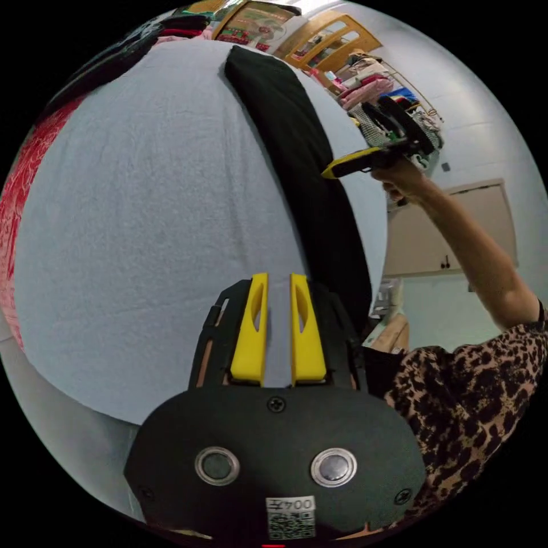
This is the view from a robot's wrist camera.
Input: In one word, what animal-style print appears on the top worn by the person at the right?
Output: Leopard
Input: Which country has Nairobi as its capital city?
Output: Nairobi is the capital city of Kenya.
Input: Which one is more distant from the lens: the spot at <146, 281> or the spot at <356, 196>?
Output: the spot at <356, 196>
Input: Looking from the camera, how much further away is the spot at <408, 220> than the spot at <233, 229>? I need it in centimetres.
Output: 122.7 centimeters
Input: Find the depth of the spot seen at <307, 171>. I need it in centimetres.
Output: 19.0 centimeters
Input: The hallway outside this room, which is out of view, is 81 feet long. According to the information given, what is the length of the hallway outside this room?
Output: The hallway is 81 feet long.
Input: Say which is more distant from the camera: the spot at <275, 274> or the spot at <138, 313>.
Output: the spot at <275, 274>
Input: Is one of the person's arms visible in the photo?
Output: Yes, one of the person's arms is visible on the right side.
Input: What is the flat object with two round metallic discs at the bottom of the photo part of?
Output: It is part of a gripper.
